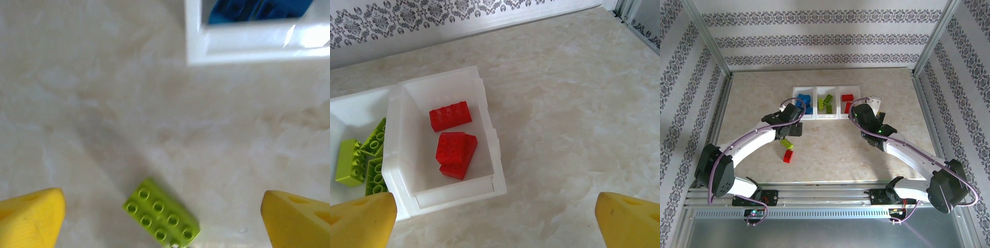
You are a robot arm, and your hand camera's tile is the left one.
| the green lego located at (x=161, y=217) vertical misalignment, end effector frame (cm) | 7.4 down |
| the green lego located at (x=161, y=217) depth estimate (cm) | 17.2 |
